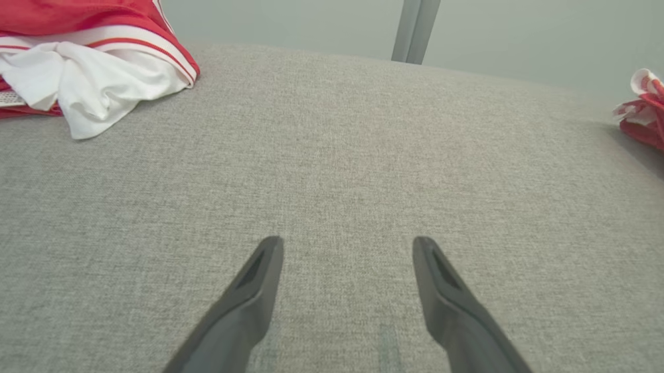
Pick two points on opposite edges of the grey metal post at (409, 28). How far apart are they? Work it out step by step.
Actual span: about 6.7 cm
Opposite edges: (398, 26), (430, 33)
Apparent span = sqrt((430 - 398)^2 + (33 - 26)^2) = 33 px
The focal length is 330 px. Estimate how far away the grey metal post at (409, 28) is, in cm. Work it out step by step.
Distance = focal length * actual span / apparent span = 330 * 6.7 / 33 = 67.0 cm
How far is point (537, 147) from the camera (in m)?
0.242
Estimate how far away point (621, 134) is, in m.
0.285
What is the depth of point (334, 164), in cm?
19.6
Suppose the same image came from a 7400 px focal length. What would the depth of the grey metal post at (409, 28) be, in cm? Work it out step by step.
Distance = focal length * actual span / apparent span = 7400 * 6.7 / 33 = 1502.4 cm
